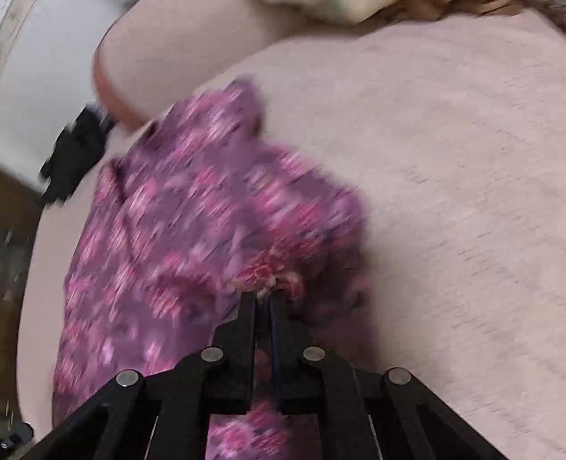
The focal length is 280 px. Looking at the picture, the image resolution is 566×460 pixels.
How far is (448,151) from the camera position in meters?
0.170

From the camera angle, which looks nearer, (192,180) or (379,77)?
(379,77)

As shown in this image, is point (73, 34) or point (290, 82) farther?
point (73, 34)

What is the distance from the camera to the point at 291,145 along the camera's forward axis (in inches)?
9.68

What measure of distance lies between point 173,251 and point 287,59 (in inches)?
11.13

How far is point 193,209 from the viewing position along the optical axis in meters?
0.255

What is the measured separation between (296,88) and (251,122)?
0.220 ft

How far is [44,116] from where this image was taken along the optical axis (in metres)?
0.689

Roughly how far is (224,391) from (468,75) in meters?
0.286

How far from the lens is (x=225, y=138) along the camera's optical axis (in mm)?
270

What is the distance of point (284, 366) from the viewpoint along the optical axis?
78 mm

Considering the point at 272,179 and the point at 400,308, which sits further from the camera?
the point at 272,179

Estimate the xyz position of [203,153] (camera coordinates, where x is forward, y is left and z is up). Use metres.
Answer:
(0.281, 0.085, 0.083)

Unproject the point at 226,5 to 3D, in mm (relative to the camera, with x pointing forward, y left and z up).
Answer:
(325, 83, 359)

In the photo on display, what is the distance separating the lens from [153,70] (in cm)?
40.7

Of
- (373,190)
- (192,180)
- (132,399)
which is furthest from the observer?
(192,180)

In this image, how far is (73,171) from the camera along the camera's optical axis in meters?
0.485

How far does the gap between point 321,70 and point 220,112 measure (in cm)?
12.6

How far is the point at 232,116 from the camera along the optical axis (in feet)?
0.906

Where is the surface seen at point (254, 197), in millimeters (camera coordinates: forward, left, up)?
(223, 23, 26)

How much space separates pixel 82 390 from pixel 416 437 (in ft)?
1.224

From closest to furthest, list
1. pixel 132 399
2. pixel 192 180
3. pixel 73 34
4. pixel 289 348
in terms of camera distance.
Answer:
pixel 132 399 → pixel 289 348 → pixel 192 180 → pixel 73 34

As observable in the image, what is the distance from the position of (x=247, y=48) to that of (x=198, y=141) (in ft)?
0.746
